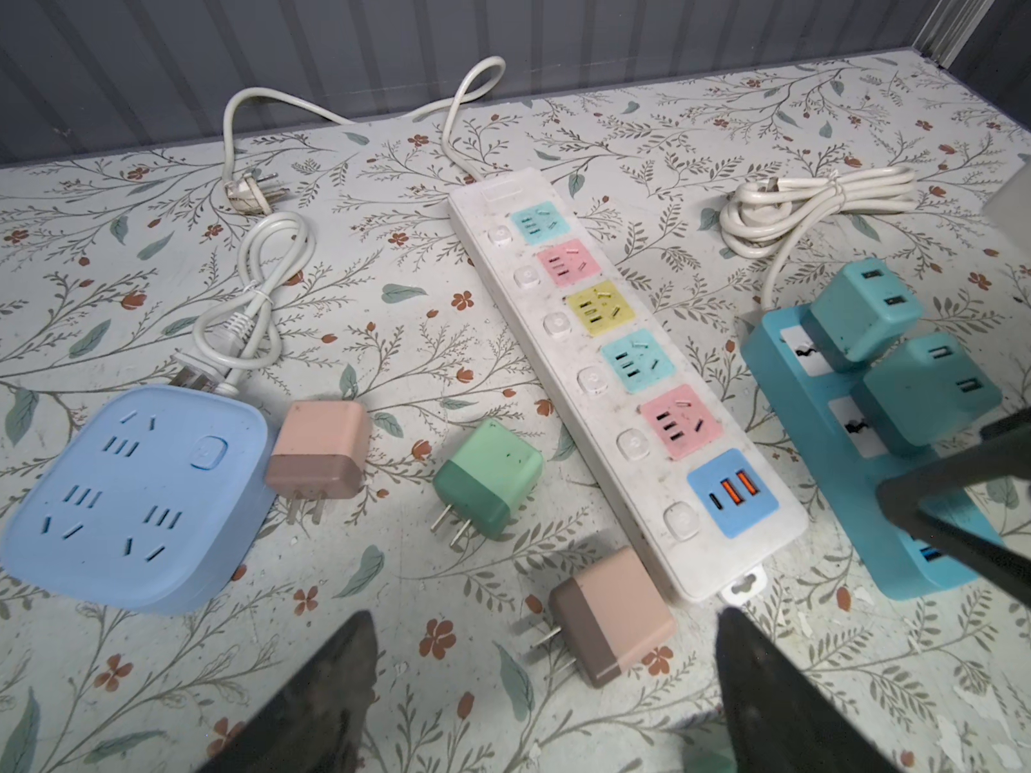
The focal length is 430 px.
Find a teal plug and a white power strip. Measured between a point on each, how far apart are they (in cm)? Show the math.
Teal plug: at (486, 478), depth ≈ 22.1 cm
White power strip: at (705, 505), depth ≈ 21.4 cm
Offset across the image ≈ 10.9 cm
Depth offset = 22.1 − 21.4 = 0.7 cm
Total distance = √(offset across the image² + depth offset²) = √(10.9² + 0.7²) = 10.9 cm
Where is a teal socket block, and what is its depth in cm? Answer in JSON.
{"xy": [925, 393], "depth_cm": 20.3}
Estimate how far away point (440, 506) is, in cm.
24.1
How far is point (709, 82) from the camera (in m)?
0.477
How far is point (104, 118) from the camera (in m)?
0.403
